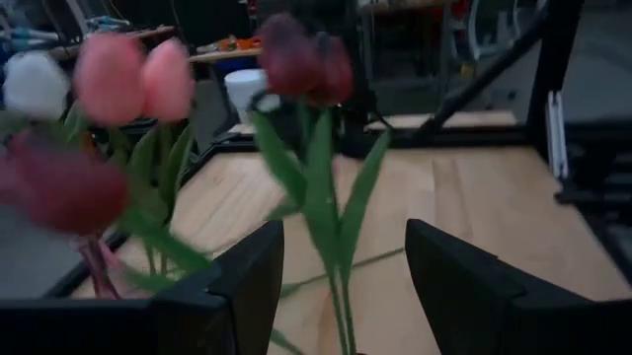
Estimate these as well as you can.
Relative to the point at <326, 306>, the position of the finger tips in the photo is higher.
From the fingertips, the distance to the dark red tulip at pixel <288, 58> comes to 10.6 cm.
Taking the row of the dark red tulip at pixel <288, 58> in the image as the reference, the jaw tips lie below it.
